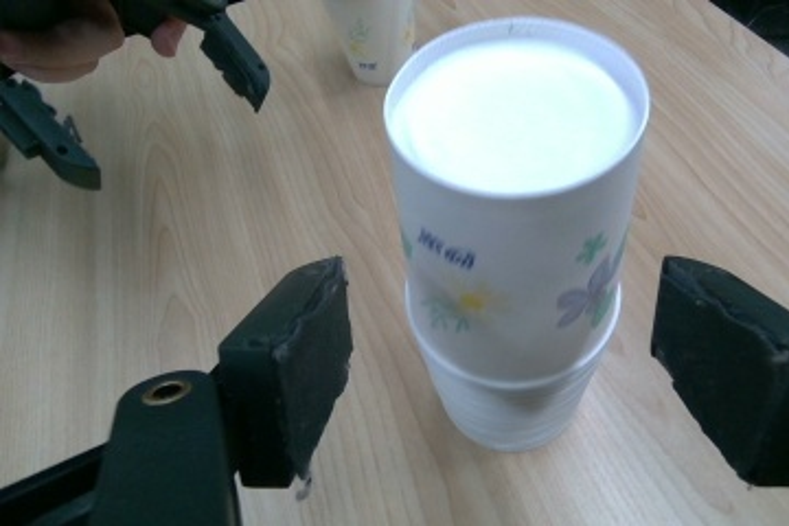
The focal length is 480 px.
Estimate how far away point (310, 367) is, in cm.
7.6
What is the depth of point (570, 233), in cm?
10.1
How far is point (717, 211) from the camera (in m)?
0.29
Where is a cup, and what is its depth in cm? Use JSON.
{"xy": [389, 38], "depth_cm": 34.6}
